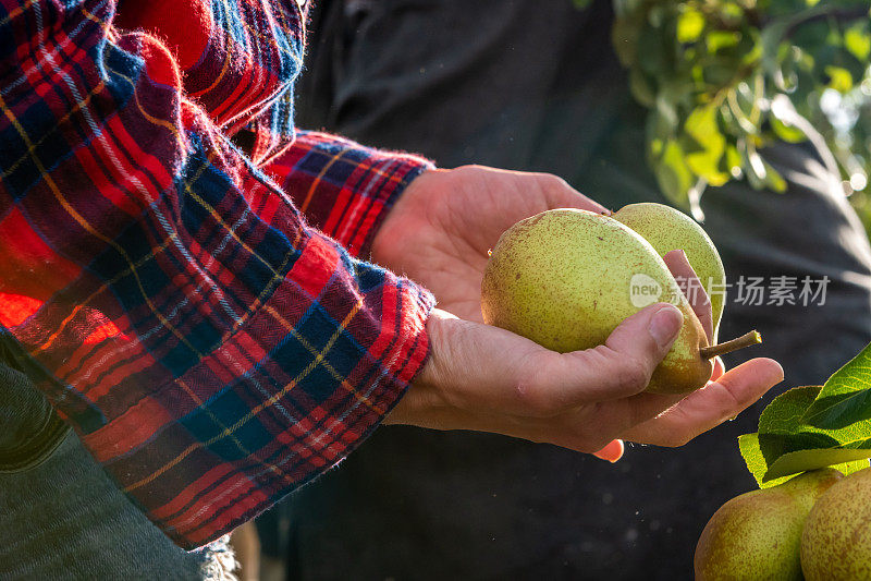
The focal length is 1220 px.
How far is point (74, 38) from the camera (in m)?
0.373
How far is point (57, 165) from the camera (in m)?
0.375
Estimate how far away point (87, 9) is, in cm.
37.7
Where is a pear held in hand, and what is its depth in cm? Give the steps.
Location: (590, 290)
Edges: (494, 249), (727, 351)
Apparent size = √((727 − 494)² + (351 − 249)²) = 254 px
Actual size ≈ 9.3 cm
Distance from the camera = focal length × actual size ÷ apparent size = 1220 × 9.3 ÷ 254 = 44.7 cm
